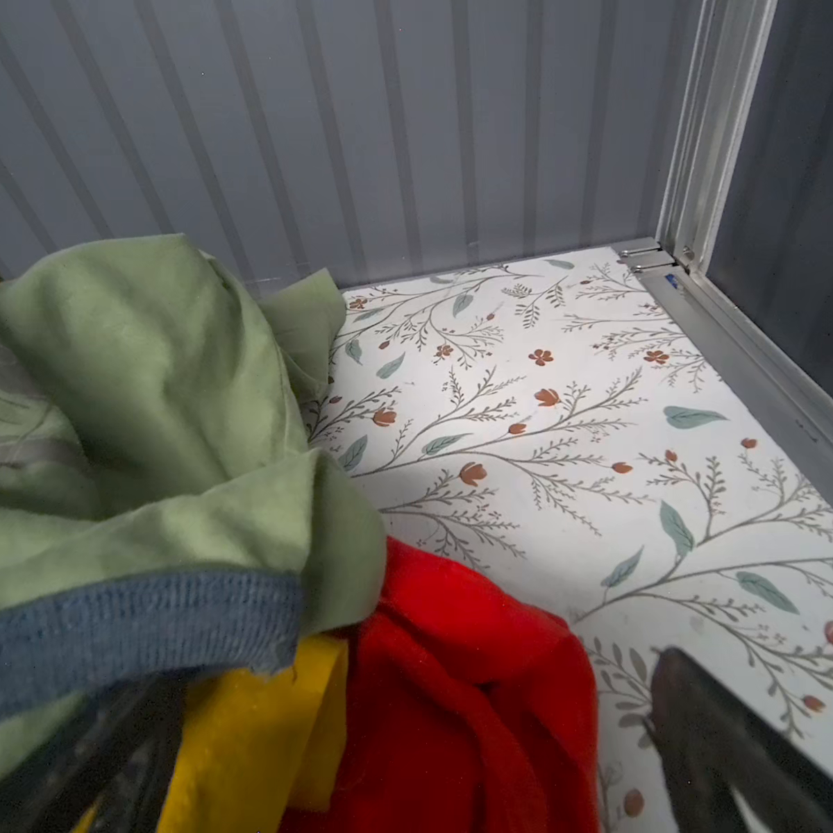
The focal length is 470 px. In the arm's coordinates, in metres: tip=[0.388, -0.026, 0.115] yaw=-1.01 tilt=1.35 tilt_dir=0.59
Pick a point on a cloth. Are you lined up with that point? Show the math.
Cloth: at (469, 681)
Spot straight below the gripper: (440, 771)
Error right in the picture ≈ 0.010 m
Error up in the picture ≈ 0.022 m
Picture right, in the arm's axes = (cos(yaw), sin(yaw)) = (cos(-1.01), sin(-1.01)) = (0.532, -0.847)
Picture up, in the arm's axes = (-sin(yaw), cos(yaw)) = (0.847, 0.532)
Move = error right * picture right + error up * picture up = 0.010 * (0.532, -0.847) + 0.022 * (0.847, 0.532) = (0.024, 0.003) m
Goal = tip + move = (0.388, -0.026) + (0.024, 0.003) = (0.412, -0.023) m
Distance to move = sqrt(0.024^2 + 0.003^2) = 0.024 m
Lined up (within 0.02 m)? 0.024 >= 0.02, so no
